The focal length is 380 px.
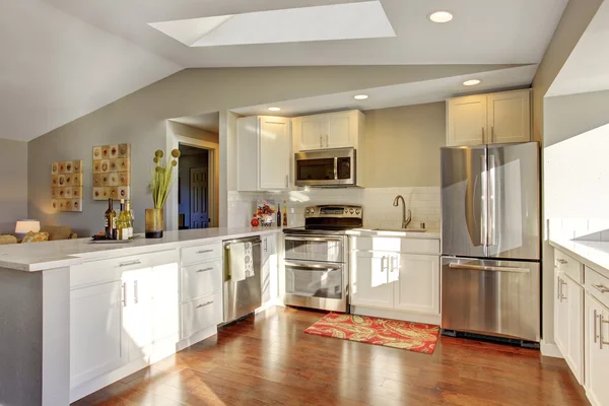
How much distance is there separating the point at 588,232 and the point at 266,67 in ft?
10.6

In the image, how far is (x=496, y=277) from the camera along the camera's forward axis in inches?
122

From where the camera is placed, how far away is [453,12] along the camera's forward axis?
2.26 m

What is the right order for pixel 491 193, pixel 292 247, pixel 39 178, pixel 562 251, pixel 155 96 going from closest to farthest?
pixel 562 251, pixel 491 193, pixel 292 247, pixel 155 96, pixel 39 178

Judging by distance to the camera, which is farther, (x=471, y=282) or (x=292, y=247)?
(x=292, y=247)

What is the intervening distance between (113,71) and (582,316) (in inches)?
196

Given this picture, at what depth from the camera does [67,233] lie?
5.40 metres

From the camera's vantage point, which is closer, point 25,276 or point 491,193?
point 25,276

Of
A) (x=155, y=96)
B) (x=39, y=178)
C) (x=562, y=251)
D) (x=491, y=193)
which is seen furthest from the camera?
(x=39, y=178)

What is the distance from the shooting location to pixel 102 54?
4.09m

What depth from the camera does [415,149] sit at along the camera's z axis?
13.7ft

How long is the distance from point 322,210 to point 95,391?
9.41 feet

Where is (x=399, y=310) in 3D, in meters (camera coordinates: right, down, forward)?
(0.90, 1.01, 3.63)

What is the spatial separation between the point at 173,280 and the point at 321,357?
1.22 metres

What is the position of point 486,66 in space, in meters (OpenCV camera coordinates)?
(1.45, -1.09, 3.06)

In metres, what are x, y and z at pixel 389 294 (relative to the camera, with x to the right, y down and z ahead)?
(0.81, 0.88, 3.67)

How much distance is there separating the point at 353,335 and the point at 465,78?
2.37 m

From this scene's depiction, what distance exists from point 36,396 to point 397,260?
2.83 m

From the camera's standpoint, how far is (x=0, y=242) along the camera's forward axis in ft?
16.7

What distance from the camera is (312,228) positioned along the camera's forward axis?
163 inches

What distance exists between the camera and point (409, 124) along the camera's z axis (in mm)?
4199

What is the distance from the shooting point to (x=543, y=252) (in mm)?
2938

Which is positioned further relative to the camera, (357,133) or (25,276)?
(357,133)
